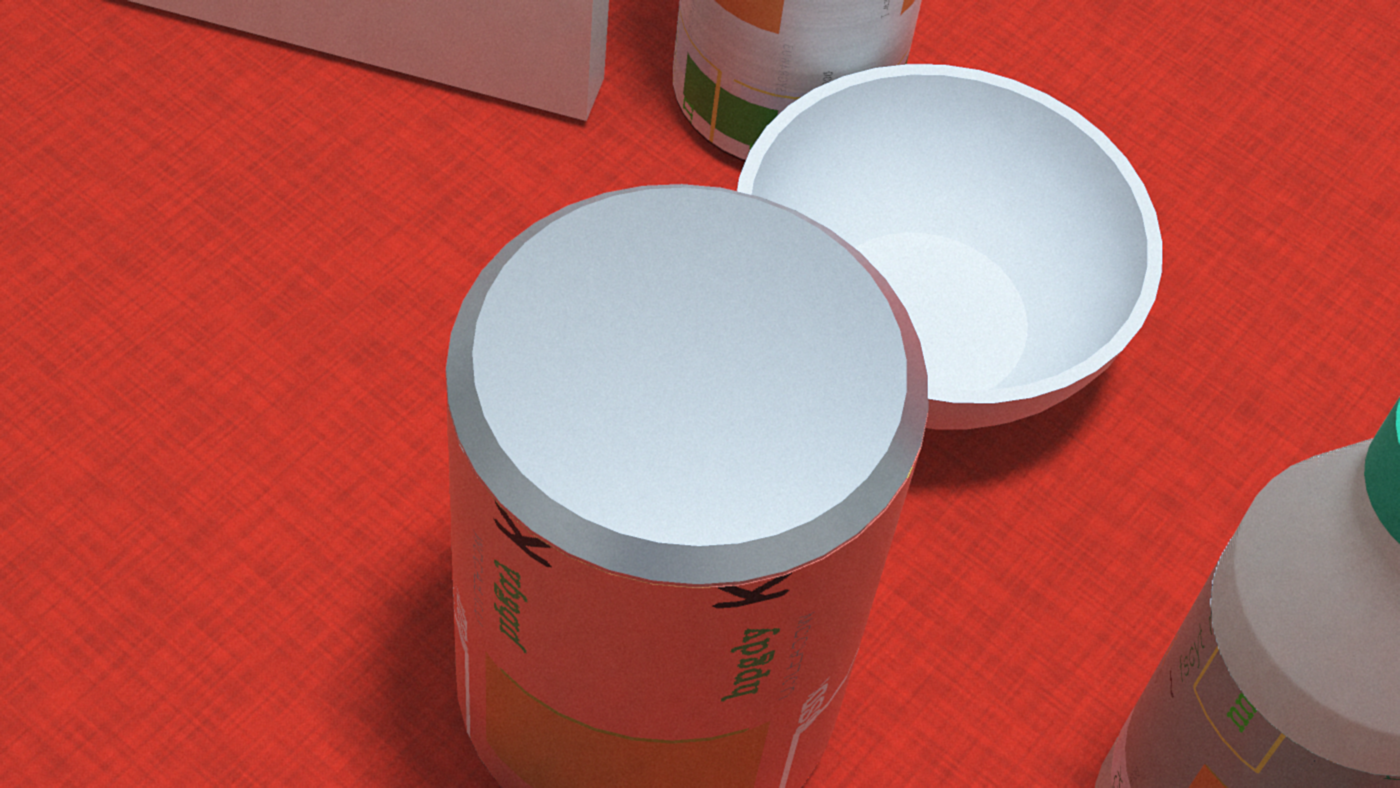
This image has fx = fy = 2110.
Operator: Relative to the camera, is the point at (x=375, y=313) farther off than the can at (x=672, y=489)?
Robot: yes
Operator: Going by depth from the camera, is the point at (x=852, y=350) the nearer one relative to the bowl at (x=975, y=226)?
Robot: yes
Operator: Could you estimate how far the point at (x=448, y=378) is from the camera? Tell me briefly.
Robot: Approximately 12.6 in.
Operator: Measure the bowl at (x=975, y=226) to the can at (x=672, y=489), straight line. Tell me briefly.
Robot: Roughly 7.3 in in a straight line.
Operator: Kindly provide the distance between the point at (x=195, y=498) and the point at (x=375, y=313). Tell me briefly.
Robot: I'd say 2.3 in.
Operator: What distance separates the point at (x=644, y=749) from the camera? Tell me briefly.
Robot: It's 13.8 in away.
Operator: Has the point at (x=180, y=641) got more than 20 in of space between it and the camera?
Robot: no
